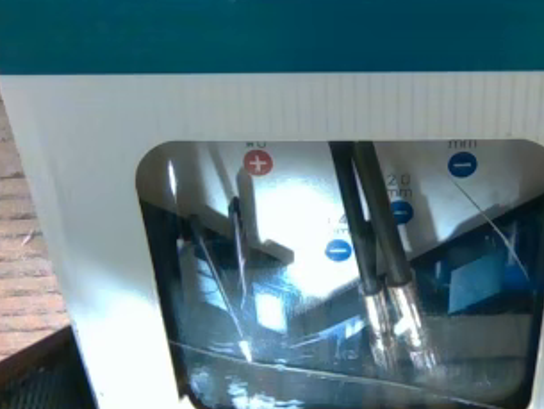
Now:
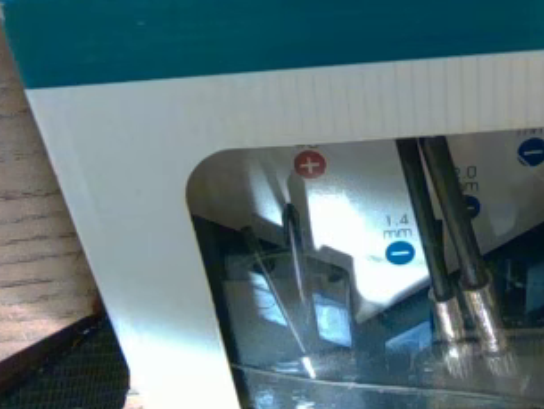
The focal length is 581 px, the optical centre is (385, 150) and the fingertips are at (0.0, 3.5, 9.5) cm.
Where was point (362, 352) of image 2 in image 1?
[294, 338]
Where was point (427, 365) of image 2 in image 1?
[351, 353]
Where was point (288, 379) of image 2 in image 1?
[222, 359]
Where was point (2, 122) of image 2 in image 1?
out of view
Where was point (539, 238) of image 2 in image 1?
[464, 244]
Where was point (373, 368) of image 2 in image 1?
[302, 353]
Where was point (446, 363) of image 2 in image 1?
[373, 354]
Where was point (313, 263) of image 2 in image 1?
[255, 254]
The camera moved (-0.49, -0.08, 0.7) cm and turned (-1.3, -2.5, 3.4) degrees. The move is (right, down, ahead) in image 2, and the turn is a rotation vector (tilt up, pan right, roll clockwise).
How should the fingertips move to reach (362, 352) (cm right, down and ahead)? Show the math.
In image 1: (294, 338)
Lens distortion: small
Corrected for the turn = (294, 338) rotated by (1.3, 2.5, -3.4) degrees = (331, 327)
Parallax in x = 331 − 362 = -31 px
Pixels from centre = 331 − 385 = -54 px
Depth = (focal length × move right − pixels from centre × move ahead) ÷ parallax = (581 × (-0.49) − (-54) × 0.7) ÷ (-31) = (-284.69 − (-37.8)) ÷ (-31) = -246.89 ÷ (-31) = 8.0 cm
Right of the camera = (x − centre x) × depth ÷ focal length = (362 − 385) × 8.0 ÷ 581 = -0.3 cm
Down from the camera = (y − centre y) × depth ÷ focal length = (352 − 150) × 8.0 ÷ 581 = 2.8 cm
From the fingertips = (right, down, depth) − fingertips = (-0.3, 2.8, 8.0) − (0.0, 3.5, 9.5) = (-0.3, -0.7, -1.5) cm
Between the fingers? maybe
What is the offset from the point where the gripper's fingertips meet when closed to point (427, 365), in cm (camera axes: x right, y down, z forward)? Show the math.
In image 1: (351, 353)
Lens distortion: small
Corrected for the turn = (351, 353) rotated by (1.3, 2.5, -3.4) degrees = (388, 339)
Parallax in x = 388 − 427 = -39 px
Pixels from centre = 388 − 385 = 3 px
Depth = (focal length × move right − pixels from centre × move ahead) ÷ parallax = (581 × (-0.49) − 3 × 0.7) ÷ (-39) = (-284.69 − 2.1) ÷ (-39) = -286.79 ÷ (-39) = 7.4 cm
Right of the camera = (x − centre x) × depth ÷ focal length = (427 − 385) × 7.4 ÷ 581 = 0.5 cm
Down from the camera = (y − centre y) × depth ÷ focal length = (365 − 150) × 7.4 ÷ 581 = 2.7 cm
From the fingertips = (right, down, depth) − fingertips = (0.5, 2.7, 7.4) − (0.0, 3.5, 9.5) = (0.5, -0.8, -2.1) cm
Between the fingers? maybe
